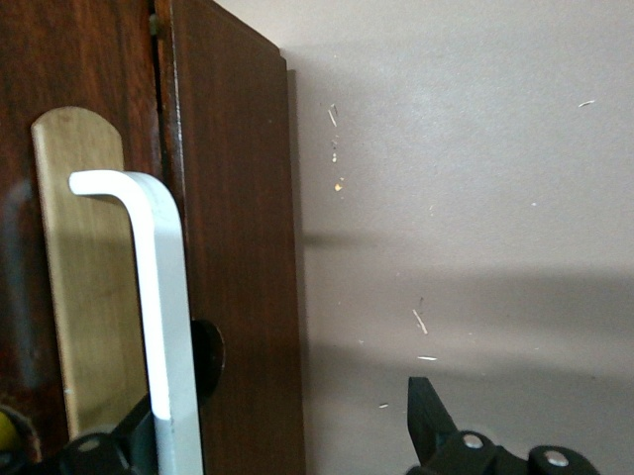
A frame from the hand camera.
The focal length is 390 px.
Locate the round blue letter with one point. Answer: Not found.
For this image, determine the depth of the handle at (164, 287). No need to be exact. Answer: 12 centimetres.
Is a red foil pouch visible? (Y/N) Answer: N.
